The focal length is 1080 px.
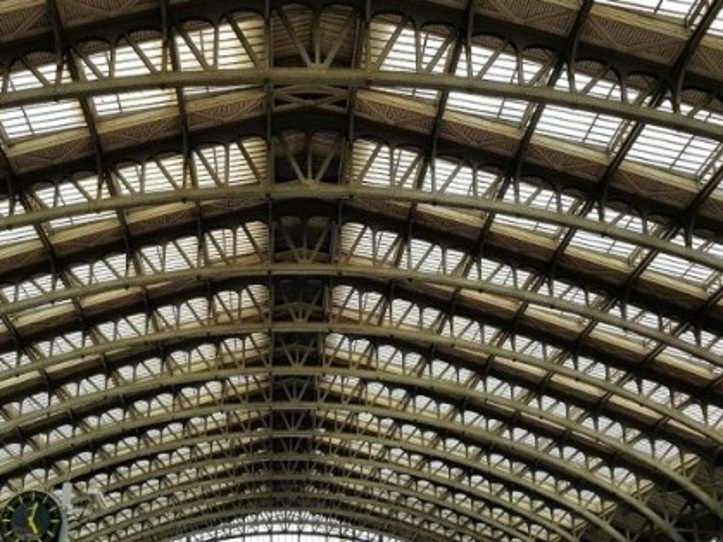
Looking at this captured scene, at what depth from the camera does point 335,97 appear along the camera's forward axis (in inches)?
1091

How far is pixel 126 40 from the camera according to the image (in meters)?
23.2

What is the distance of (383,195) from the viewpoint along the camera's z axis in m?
27.8

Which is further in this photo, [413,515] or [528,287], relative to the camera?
[413,515]

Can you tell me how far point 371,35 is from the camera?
2604 cm

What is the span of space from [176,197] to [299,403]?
22.5m

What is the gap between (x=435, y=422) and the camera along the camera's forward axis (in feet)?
162

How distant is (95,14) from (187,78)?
8.58 feet

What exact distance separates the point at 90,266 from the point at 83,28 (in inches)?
562

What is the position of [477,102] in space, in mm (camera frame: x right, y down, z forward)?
(2939, -4284, 27509)

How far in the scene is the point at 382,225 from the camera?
34.9m

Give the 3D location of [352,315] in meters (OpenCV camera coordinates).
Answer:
(-0.37, 1.85, 45.58)

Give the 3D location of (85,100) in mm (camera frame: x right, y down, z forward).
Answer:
(-6809, -4192, 26518)

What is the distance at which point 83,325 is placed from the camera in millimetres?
40286

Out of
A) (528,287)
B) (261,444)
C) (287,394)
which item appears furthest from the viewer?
(261,444)

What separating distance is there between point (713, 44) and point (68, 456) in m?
43.8

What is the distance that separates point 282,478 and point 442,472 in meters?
11.8

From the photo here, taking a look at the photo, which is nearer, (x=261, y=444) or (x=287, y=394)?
(x=287, y=394)

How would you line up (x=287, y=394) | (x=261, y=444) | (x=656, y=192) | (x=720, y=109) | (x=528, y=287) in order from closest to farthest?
(x=720, y=109), (x=656, y=192), (x=528, y=287), (x=287, y=394), (x=261, y=444)

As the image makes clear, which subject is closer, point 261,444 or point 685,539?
point 685,539

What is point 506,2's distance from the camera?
22997 mm

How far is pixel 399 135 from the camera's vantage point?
29.1m

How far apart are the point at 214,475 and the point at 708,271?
44758 mm
